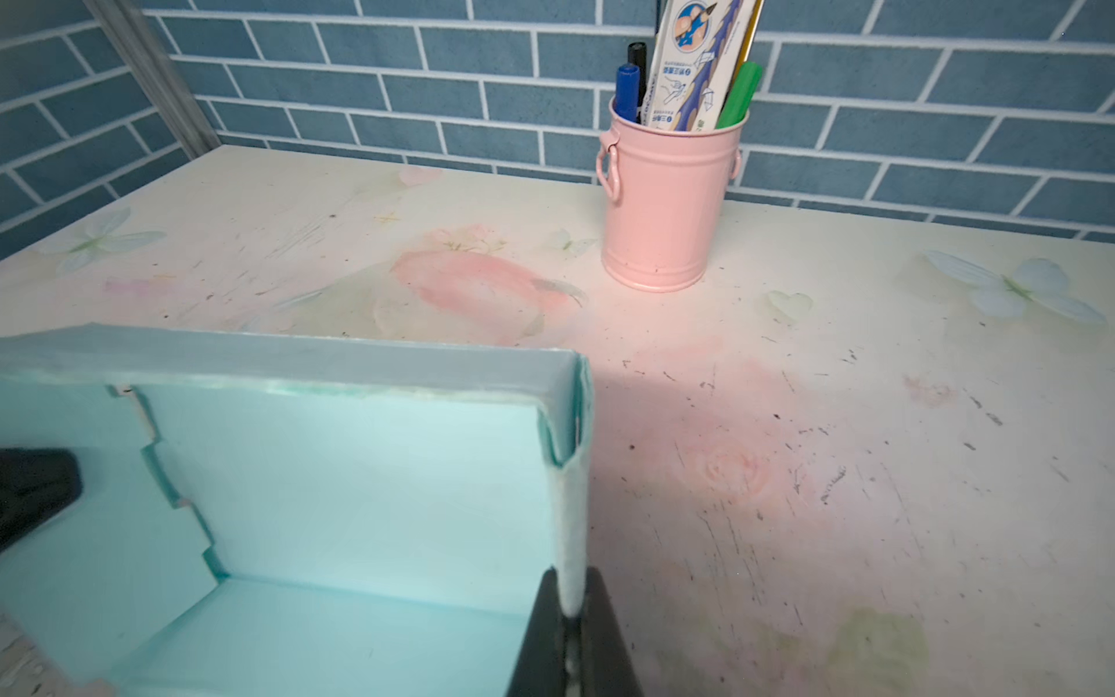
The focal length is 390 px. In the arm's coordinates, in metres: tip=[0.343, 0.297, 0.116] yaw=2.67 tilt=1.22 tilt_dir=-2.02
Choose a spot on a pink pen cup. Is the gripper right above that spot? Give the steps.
Pink pen cup: at (671, 170)
Going straight down, the gripper lands at: (563, 589)
Gap right in the picture ≈ 0.073 m
Gap up in the picture ≈ 0.240 m
Picture right, in the arm's axes = (cos(yaw), sin(yaw)) = (cos(2.67), sin(2.67)) = (-0.891, 0.454)
Picture up, in the arm's axes = (-sin(yaw), cos(yaw)) = (-0.454, -0.891)
Move = gap right · picture right + gap up · picture up = 0.073 · (-0.891, 0.454) + 0.240 · (-0.454, -0.891) = (-0.174, -0.181) m
Goal = tip + move = (0.343, 0.297) + (-0.174, -0.181) = (0.169, 0.116) m
Distance to move = √((-0.174)² + (-0.181)²) = 0.251 m
Lined up (within 0.02 m)? 0.251 ≥ 0.02, so no
